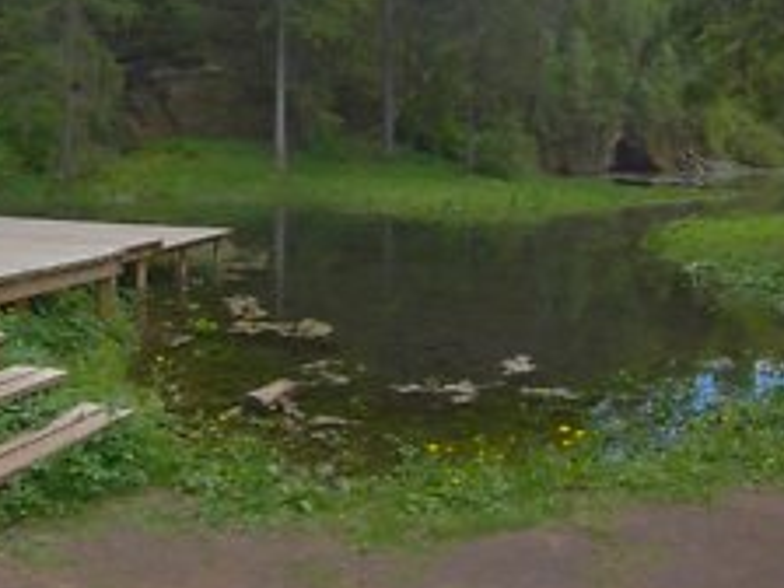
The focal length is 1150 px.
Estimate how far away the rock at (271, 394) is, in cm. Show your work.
Edge pixels: (246, 404), (298, 383)
Real span ≈ 42.1 cm
Apparent span = √((298 − 246)² + (404 − 383)²) = 56 px
Distance = focal length × real span ÷ apparent span = 1150 × 42.1 ÷ 56 = 864.6 cm
